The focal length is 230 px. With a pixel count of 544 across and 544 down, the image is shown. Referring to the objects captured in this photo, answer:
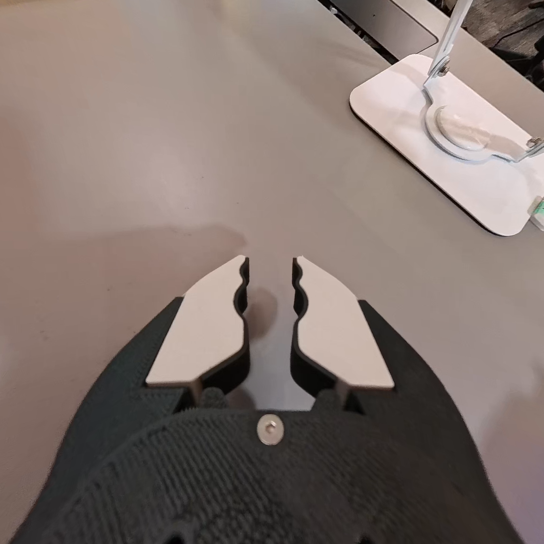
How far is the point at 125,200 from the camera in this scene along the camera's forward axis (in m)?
0.18

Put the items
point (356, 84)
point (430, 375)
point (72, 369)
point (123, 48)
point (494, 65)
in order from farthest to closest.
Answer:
point (494, 65), point (356, 84), point (123, 48), point (72, 369), point (430, 375)

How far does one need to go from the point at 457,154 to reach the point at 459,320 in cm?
17.6

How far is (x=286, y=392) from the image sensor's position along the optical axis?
0.15 m

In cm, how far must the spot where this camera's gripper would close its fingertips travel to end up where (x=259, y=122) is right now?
16.1

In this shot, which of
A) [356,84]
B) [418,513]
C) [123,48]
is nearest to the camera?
[418,513]

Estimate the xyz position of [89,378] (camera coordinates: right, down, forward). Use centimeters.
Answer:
(-11.1, 6.5, 13.9)

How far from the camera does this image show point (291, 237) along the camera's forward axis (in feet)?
0.63

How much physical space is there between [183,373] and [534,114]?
19.50 inches

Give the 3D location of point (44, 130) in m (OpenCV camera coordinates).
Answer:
(-0.184, -0.115, 0.185)

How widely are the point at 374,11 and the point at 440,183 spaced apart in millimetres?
288

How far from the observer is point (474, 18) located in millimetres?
1801

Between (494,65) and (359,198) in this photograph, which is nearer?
(359,198)

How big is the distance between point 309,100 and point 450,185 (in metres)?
0.17

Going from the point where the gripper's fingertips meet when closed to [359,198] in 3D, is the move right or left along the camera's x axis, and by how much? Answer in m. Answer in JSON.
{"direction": "right", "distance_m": 0.082}

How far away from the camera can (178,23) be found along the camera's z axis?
24.9 centimetres

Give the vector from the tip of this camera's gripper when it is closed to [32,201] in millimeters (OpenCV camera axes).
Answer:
(-174, -44, 20)

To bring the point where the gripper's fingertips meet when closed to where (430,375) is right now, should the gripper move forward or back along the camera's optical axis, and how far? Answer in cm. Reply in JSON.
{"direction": "back", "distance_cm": 7.9}

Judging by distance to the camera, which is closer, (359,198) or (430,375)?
(430,375)

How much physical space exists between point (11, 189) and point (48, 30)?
17.9 cm

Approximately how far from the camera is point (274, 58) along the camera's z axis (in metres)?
0.26

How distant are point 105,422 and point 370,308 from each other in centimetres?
9.0

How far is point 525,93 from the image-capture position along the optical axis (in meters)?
0.31

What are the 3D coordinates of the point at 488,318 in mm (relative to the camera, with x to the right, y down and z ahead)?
(185, 40, 195)

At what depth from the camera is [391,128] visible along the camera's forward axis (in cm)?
24.5

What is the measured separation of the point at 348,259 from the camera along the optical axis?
0.19 metres

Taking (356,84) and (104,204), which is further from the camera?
(356,84)
